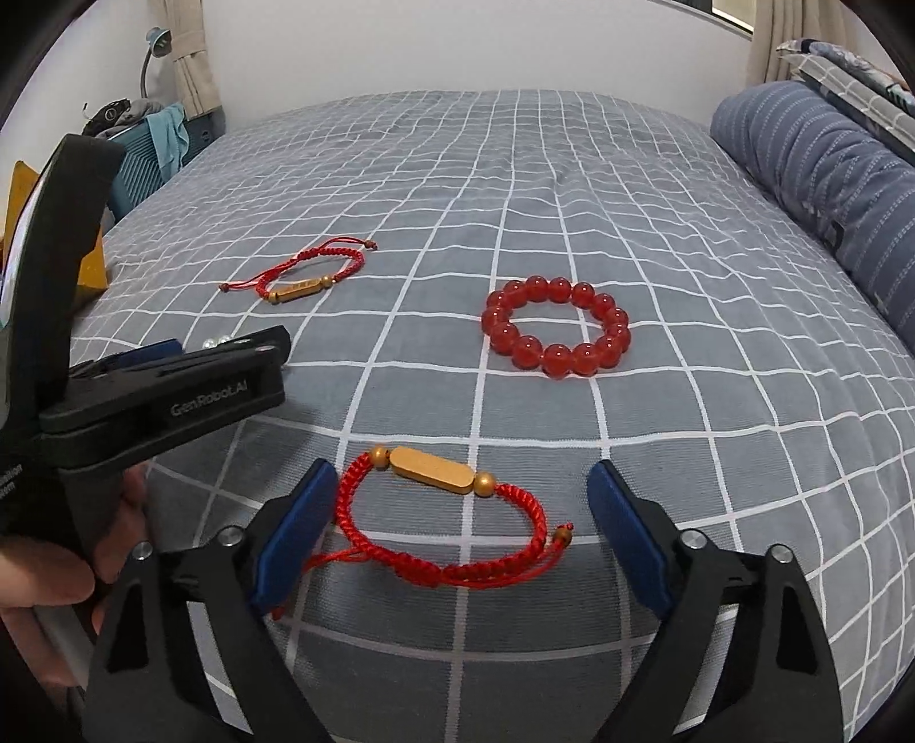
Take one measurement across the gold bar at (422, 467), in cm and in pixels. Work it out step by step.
Actual size ~ 2.8 cm
Edges: (389, 458), (473, 482)
Size in pixels = sqrt((473 - 389)**2 + (482 - 458)**2) = 87 px
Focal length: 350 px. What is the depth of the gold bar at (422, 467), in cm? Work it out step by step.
Distance from the camera = focal length * actual size / size in pixels = 350 * 2.8 / 87 = 11.3 cm
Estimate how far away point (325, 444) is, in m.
0.122
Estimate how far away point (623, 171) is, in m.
0.408
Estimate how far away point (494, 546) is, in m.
0.097
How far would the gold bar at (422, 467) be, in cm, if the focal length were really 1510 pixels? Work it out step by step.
Distance from the camera = focal length * actual size / size in pixels = 1510 * 2.8 / 87 = 48.6 cm
